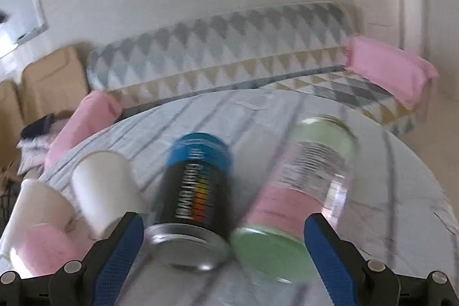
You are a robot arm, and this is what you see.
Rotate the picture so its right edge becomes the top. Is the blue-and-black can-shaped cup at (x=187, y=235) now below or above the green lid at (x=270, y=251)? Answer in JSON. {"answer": "below"}
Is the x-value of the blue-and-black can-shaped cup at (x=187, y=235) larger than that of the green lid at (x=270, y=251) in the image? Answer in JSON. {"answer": "no"}
